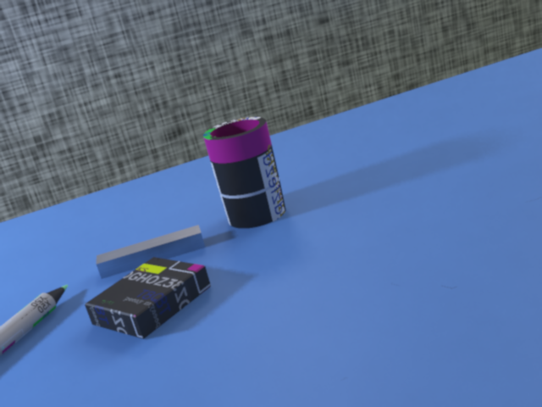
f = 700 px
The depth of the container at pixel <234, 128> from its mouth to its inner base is 61 mm.
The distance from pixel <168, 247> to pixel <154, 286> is 66 mm.
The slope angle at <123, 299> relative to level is 0°.
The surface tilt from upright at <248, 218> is 2°.
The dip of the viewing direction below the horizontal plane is 22°.
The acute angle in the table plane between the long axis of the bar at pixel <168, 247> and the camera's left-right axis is 13°.
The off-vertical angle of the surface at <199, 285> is 0°.
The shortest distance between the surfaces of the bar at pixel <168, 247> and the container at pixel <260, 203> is 22 mm.
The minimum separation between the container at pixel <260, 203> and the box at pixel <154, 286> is 68 mm.
